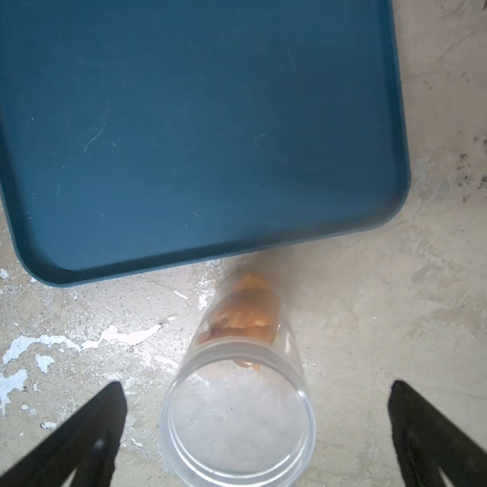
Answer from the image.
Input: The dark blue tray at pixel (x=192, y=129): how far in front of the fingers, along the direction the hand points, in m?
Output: Approx. 0.162 m.
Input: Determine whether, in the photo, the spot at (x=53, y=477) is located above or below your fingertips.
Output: Below.
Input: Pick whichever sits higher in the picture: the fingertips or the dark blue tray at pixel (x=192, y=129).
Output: The dark blue tray at pixel (x=192, y=129).
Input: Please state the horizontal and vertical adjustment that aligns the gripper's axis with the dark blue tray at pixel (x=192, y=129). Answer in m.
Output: Left 0.050 m; up 0.066 m.
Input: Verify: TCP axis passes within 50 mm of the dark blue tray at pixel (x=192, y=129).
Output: No.
